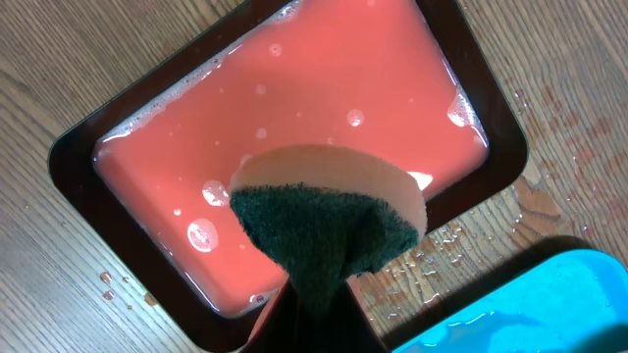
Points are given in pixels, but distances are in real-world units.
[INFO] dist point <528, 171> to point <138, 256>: 12.0 inches
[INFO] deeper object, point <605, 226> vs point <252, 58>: point <605, 226>
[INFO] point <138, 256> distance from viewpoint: 8.9 inches
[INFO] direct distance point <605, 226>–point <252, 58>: 12.5 inches
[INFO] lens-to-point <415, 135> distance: 9.3 inches
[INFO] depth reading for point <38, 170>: 9.5 inches
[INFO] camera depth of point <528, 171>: 10.0 inches
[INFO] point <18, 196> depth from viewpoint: 9.6 inches
